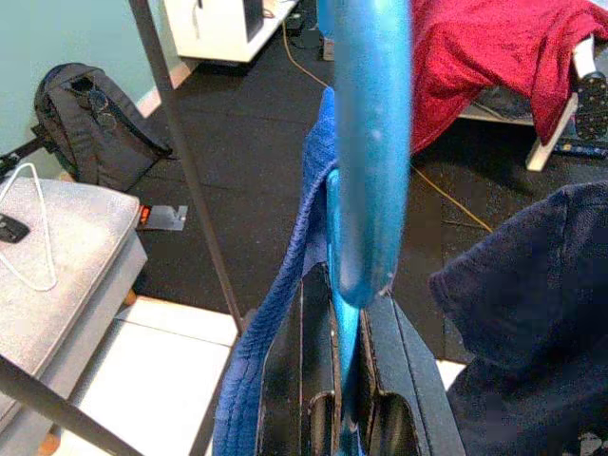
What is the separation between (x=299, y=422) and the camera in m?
0.064

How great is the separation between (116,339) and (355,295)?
42.70 inches

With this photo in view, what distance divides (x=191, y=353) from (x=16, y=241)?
0.458m

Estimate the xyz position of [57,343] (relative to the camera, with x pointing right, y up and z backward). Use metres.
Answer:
(-0.418, -0.203, -0.649)

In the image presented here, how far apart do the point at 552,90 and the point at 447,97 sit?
26.5 centimetres

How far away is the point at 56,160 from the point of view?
49.69 inches

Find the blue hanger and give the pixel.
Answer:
(366,142)

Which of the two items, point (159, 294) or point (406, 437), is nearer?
point (406, 437)

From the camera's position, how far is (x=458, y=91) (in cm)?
109.4

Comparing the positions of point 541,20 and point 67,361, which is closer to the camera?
point 67,361

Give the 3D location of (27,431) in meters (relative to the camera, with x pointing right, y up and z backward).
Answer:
(-0.469, -0.352, -0.653)

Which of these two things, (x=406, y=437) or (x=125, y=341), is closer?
(x=406, y=437)

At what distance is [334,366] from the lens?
0.070 meters

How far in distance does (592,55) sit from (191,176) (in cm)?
111.5

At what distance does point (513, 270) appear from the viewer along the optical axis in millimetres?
267

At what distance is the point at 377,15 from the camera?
6.9cm

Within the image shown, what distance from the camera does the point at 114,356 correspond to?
0.960m

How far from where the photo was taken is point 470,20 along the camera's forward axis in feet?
3.779
